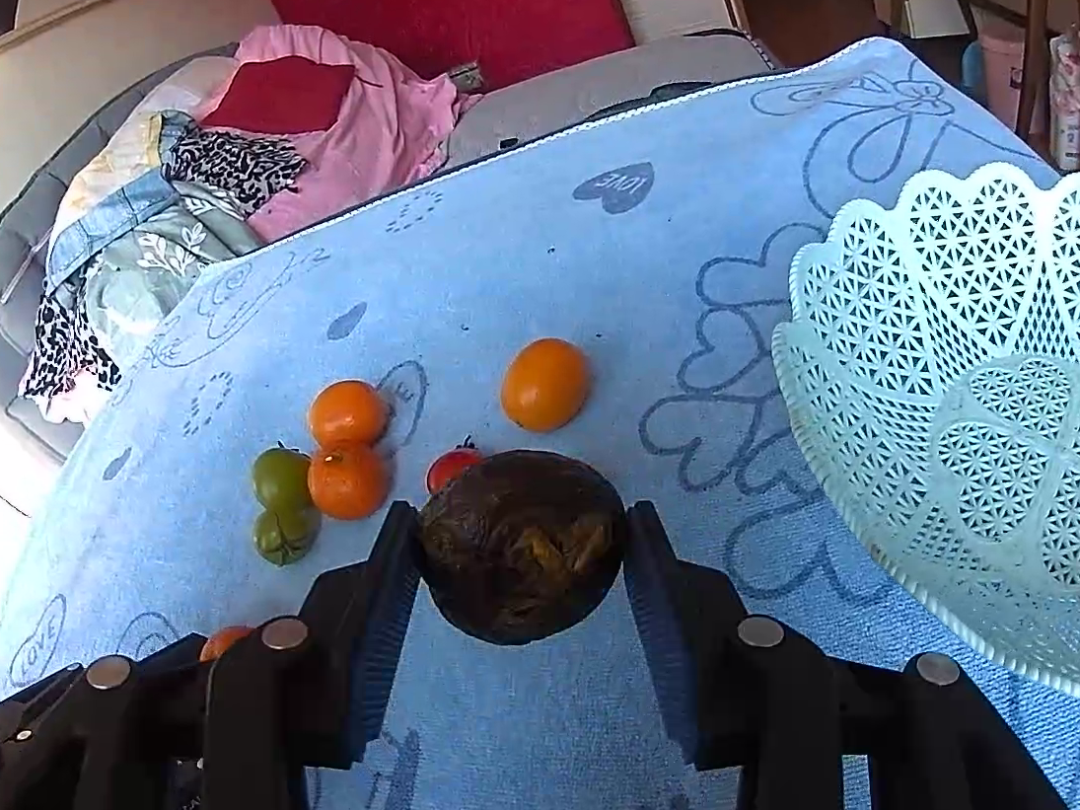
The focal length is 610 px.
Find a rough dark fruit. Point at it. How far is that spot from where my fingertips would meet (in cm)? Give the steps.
Where the fingertips would meet: at (522, 534), depth ≈ 12.9 cm
Rough dark fruit: at (521, 542), depth ≈ 10.5 cm
Ahead = object depth - fingertip depth = 10.5 - 12.9 = -2.4 cm
Right of the fingertips ≈ 0.0 cm
Down from the fingertips ≈ -0.6 cm
Distance = √(ahead² + right² + down²) = √((-2.4)² + 0.0² + (-0.6)²) = 2.5 cm
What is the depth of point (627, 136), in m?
0.491
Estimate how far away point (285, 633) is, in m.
0.074
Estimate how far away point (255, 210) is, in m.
1.203
